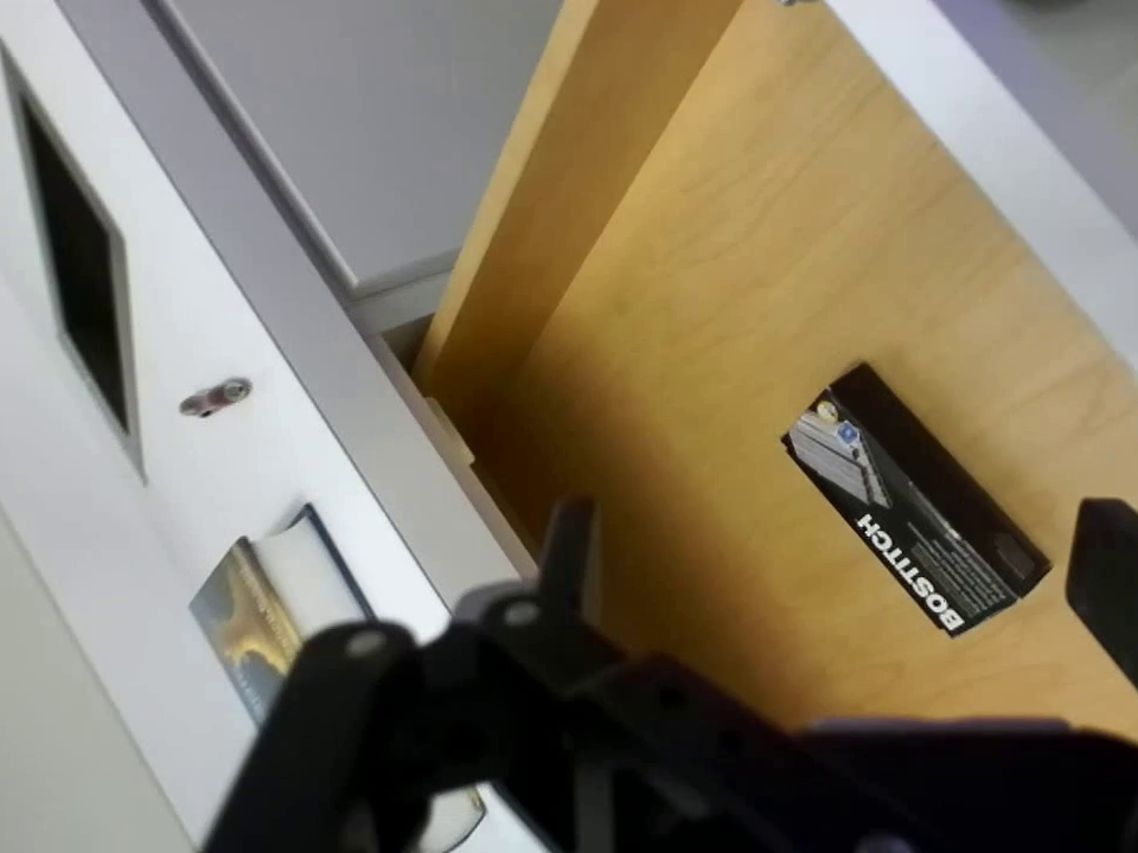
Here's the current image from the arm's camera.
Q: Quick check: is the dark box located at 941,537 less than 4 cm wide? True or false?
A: false
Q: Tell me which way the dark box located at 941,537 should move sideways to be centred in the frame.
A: left
